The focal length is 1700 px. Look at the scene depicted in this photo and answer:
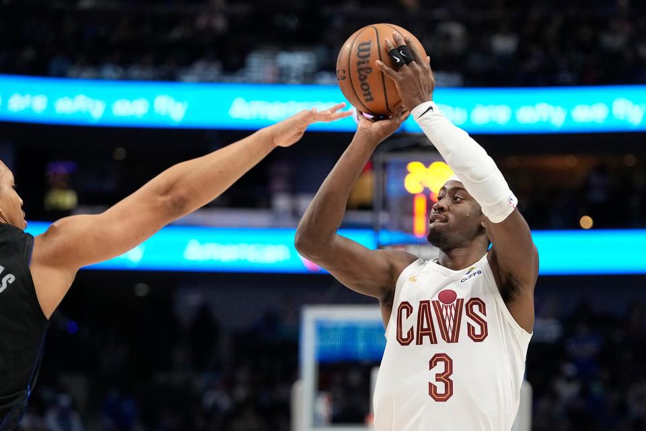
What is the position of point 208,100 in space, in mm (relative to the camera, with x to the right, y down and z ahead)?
(-2479, -2494, 36812)

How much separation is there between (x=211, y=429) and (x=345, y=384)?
12.9 m

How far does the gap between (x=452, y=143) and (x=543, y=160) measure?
39103mm

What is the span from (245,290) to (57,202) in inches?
199

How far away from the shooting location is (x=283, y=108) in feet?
120

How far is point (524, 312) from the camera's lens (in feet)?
23.7

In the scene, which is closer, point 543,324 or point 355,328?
point 355,328

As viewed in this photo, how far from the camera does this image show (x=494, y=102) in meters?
36.7

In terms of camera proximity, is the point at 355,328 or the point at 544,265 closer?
the point at 355,328

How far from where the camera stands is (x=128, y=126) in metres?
36.5

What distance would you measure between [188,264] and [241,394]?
401 centimetres

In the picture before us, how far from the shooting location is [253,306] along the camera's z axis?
41.4 meters

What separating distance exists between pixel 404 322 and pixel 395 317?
10 cm

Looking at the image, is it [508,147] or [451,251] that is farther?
[508,147]

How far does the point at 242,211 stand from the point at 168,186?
31426mm

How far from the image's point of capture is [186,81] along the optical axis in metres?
36.7

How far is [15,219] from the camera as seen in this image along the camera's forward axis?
6.13 meters

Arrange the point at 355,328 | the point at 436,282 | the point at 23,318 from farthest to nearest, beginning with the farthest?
the point at 355,328 > the point at 436,282 > the point at 23,318

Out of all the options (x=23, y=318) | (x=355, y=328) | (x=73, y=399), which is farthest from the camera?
(x=73, y=399)

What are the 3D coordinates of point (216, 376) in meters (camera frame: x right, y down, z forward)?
(-2.21, 3.34, 35.34)

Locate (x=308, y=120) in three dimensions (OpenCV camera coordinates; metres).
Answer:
(-0.06, -0.40, 7.19)

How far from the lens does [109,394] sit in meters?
34.5

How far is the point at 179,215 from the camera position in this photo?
5.98 meters
